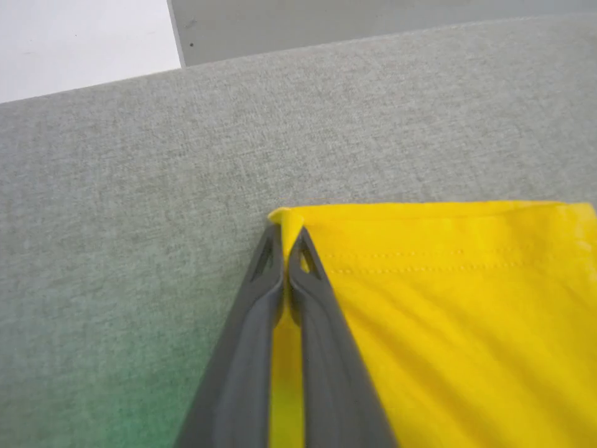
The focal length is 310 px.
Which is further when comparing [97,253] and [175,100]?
[175,100]

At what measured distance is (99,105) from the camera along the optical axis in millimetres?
113

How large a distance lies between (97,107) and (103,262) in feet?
0.207

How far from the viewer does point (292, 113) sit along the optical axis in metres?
0.126

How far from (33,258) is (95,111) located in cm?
6.0

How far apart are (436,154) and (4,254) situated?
0.534 ft

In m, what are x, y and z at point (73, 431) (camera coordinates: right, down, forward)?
(-0.065, 0.061, 0.083)

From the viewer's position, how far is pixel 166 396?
0.292ft

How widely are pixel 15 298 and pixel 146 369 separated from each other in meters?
0.049

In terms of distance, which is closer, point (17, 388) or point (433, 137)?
point (17, 388)

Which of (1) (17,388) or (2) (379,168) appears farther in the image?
(2) (379,168)

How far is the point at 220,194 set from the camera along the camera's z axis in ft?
0.361

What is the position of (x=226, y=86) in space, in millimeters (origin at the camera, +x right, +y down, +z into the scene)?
(-31, -58, 125)

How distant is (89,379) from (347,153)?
0.117m

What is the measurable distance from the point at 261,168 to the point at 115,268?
0.204ft

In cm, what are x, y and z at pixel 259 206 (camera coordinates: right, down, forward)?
(-1.5, -0.6, 11.1)

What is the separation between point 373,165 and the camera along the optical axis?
0.400 feet

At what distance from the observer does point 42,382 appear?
84mm

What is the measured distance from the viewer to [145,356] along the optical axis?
0.298ft

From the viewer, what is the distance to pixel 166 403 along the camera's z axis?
8.9 cm

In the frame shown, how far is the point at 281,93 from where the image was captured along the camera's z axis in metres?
0.128
